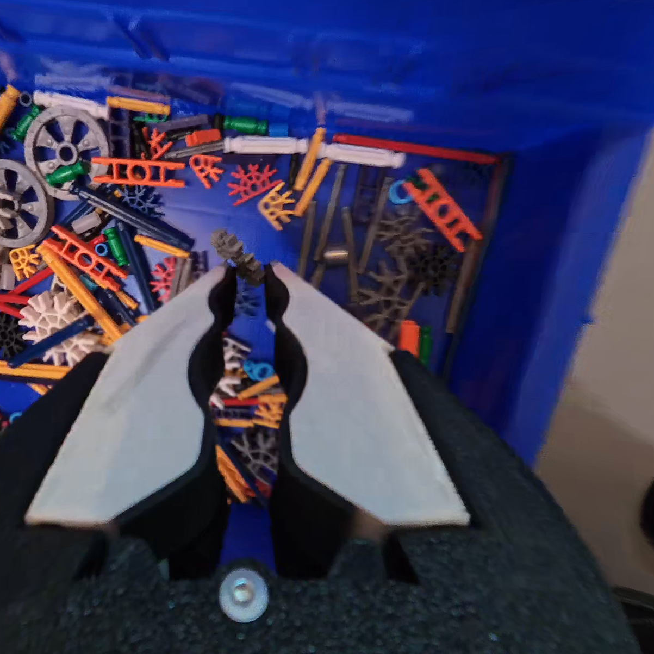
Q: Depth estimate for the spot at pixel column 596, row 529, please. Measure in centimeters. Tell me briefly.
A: In camera coordinates, the spot at pixel column 596, row 529 has a depth of 24.0 centimeters.
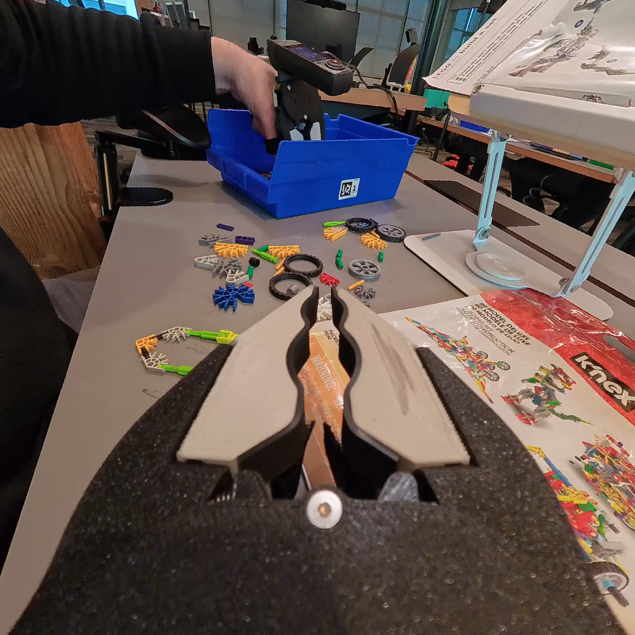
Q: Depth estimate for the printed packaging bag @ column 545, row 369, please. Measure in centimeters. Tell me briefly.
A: In camera coordinates, the printed packaging bag @ column 545, row 369 has a depth of 24.0 centimeters.
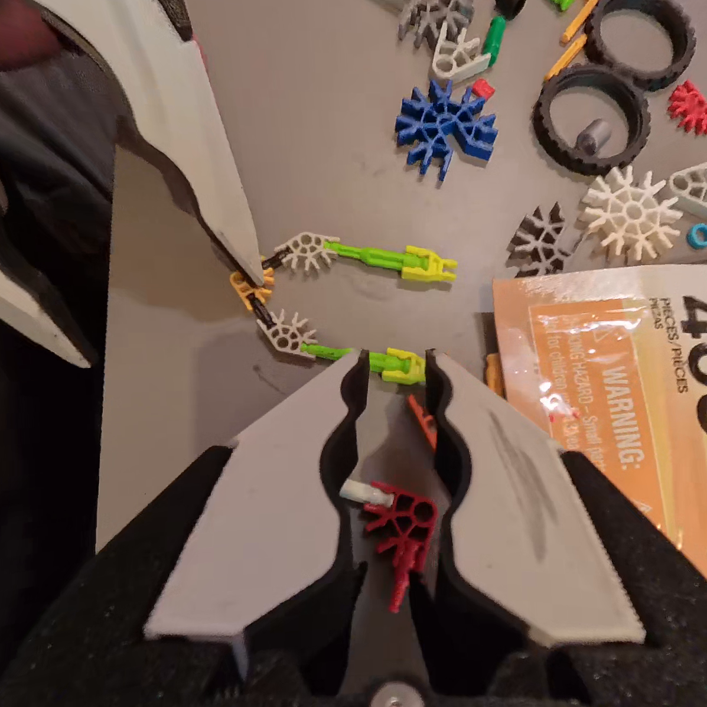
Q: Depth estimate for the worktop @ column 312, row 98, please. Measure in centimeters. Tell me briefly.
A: In camera coordinates, the worktop @ column 312, row 98 has a depth of 19.5 centimeters.
